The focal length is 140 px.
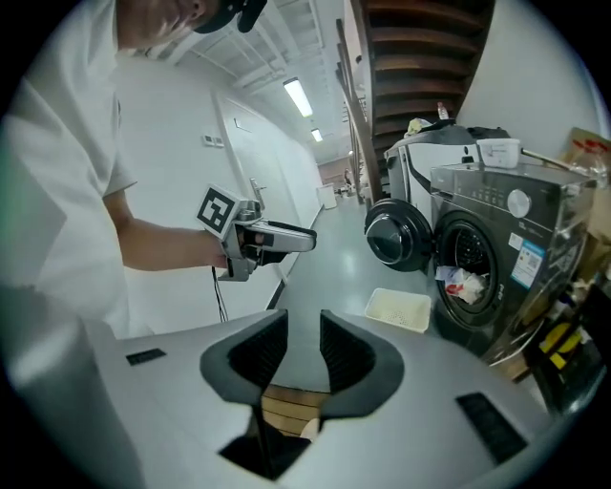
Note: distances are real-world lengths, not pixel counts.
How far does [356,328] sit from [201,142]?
131.9cm

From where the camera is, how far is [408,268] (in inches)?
28.02

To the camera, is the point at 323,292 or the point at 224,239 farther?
the point at 323,292

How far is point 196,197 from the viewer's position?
2.442 feet

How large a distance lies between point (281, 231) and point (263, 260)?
78 mm

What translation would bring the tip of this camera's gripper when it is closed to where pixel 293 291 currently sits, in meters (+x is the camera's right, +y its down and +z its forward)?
(-0.123, 0.454, 1.285)

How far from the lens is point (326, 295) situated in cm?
121.2

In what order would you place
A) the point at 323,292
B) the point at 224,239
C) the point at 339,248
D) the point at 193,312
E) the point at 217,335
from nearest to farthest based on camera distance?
the point at 217,335 < the point at 224,239 < the point at 193,312 < the point at 323,292 < the point at 339,248

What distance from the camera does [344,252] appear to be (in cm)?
169.8

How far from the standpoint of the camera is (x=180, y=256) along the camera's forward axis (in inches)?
8.29

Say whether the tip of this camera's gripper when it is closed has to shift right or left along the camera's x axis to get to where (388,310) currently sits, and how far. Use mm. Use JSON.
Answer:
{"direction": "right", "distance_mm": 538}

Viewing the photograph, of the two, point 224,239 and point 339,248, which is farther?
point 339,248

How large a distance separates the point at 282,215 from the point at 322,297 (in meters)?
1.020

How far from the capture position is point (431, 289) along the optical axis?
705 mm

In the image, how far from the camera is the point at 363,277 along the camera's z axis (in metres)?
1.232

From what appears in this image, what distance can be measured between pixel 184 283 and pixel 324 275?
3.931 ft

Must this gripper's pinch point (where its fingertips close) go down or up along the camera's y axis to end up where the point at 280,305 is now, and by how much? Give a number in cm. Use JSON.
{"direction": "down", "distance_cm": 54.9}

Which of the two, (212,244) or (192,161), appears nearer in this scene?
(212,244)

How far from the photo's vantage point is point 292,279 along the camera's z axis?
157.8 cm

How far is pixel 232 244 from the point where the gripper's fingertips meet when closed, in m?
0.148

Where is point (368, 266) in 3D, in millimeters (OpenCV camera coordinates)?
(604, 252, 1323)

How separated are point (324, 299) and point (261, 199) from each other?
110.3 cm

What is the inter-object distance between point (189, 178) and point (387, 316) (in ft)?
4.991

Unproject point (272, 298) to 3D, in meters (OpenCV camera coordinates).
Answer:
(-0.309, 0.524, 1.246)

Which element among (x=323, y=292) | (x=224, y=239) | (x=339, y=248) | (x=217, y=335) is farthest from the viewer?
(x=339, y=248)

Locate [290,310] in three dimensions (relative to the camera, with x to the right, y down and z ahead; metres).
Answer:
(-0.137, 0.605, 1.175)

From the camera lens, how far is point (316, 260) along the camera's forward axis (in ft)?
5.825
